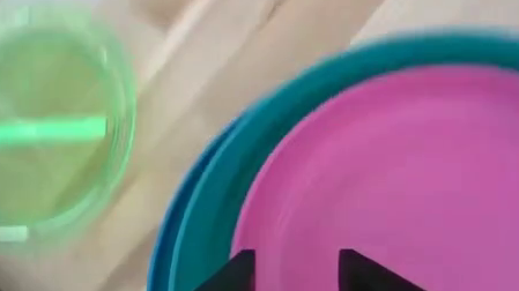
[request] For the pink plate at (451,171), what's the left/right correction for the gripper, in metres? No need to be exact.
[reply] Just about 0.08m right.
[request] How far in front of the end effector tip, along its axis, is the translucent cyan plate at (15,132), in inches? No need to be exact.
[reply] Close to 5in.
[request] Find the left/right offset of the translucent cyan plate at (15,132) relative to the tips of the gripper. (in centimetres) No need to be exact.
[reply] Roughly 16cm left.
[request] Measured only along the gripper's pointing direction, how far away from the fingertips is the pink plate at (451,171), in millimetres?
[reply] The pink plate at (451,171): 77mm.
